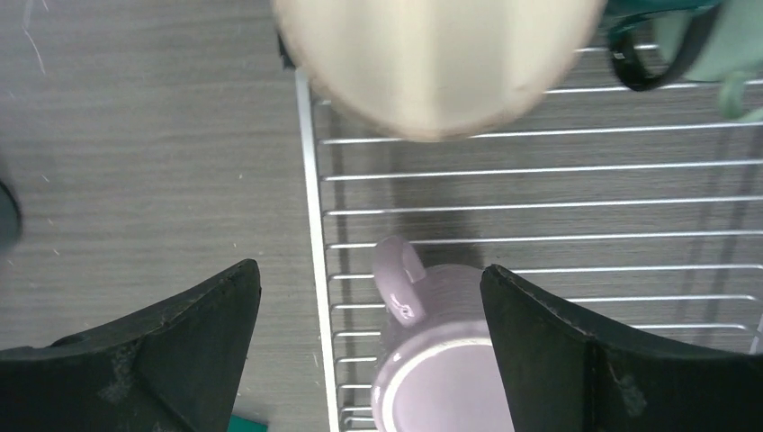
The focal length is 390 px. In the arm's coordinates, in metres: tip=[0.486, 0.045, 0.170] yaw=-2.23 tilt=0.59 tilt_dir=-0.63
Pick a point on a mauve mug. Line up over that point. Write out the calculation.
Mauve mug: pixel (438, 393)
Going straight down, the gripper lands at: (375, 188)
Offset right in the image ≈ 0.035 m
Offset up in the image ≈ -0.079 m
Image right, in the arm's axes = (cos(yaw), sin(yaw)) = (cos(-2.23), sin(-2.23)) = (-0.612, -0.790)
Image up, in the arm's axes = (-sin(yaw), cos(yaw)) = (0.790, -0.612)
Move = offset right · image right + offset up · image up = 0.035 · (-0.612, -0.790) + (-0.079) · (0.790, -0.612) = (-0.084, 0.021) m
Target = tip + move = (0.486, 0.045) + (-0.084, 0.021) = (0.402, 0.066) m
Length of the move = √((-0.084)² + 0.021²) = 0.087 m
Lined up to begin with (within 0.02 m)? 0.087 ≥ 0.02, so no
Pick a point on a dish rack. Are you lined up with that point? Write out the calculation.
Dish rack: pixel (613, 209)
Going straight down, the gripper lands at: (375, 188)
Offset right in the image ≈ 0.182 m
Offset up in the image ≈ -0.015 m
Image right, in the arm's axes = (cos(yaw), sin(yaw)) = (cos(-2.23), sin(-2.23)) = (-0.612, -0.790)
Image up, in the arm's axes = (-sin(yaw), cos(yaw)) = (0.790, -0.612)
Move = offset right · image right + offset up · image up = 0.182 · (-0.612, -0.790) + (-0.015) · (0.790, -0.612) = (-0.123, -0.135) m
Target = tip + move = (0.486, 0.045) + (-0.123, -0.135) = (0.363, -0.090) m
Length of the move = √((-0.123)² + (-0.135)²) = 0.183 m
Lined up (within 0.02 m)? 0.183 ≥ 0.02, so no
